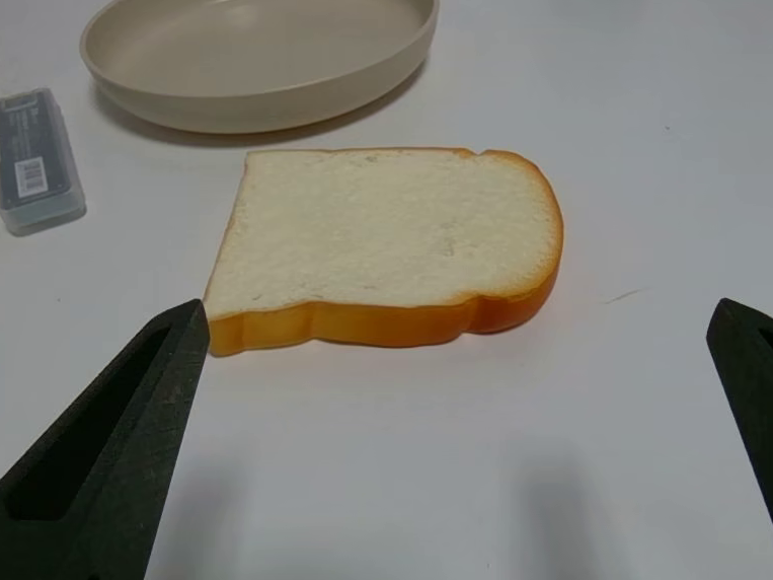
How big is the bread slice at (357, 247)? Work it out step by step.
Physical span ≈ 13.6 cm
Edges: (217, 254), (563, 237)
Span in the image = √((563 − 217)² + (254 − 237)²) = 346 px
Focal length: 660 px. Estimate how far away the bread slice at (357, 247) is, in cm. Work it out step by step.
Distance from the camera = focal length × physical span ÷ span in the image = 660 × 13.6 ÷ 346 = 25.9 cm
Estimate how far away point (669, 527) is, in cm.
19.5
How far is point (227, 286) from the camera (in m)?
0.246
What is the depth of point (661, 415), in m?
0.223
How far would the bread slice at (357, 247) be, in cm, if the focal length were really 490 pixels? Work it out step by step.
Distance from the camera = focal length × physical span ÷ span in the image = 490 × 13.6 ÷ 346 = 19.3 cm
